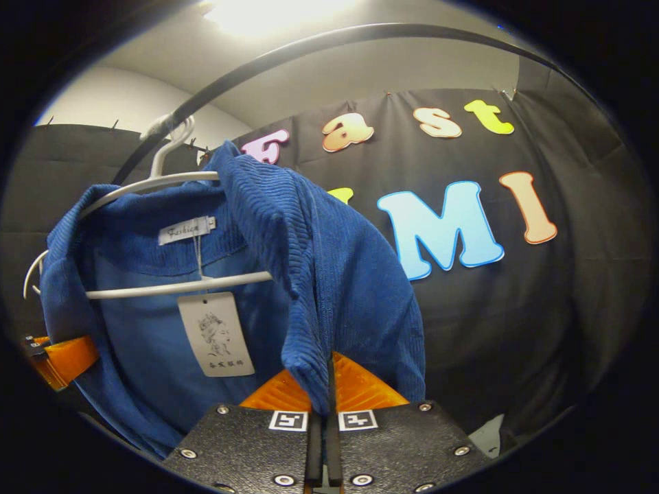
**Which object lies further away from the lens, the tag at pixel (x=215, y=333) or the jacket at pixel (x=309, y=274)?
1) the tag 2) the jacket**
1

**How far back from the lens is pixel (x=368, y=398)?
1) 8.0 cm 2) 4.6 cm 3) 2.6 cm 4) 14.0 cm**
1

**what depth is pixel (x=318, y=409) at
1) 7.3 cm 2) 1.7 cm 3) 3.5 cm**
1

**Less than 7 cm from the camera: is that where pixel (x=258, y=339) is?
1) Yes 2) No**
2

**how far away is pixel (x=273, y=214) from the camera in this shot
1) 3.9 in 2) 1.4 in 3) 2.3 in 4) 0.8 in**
1

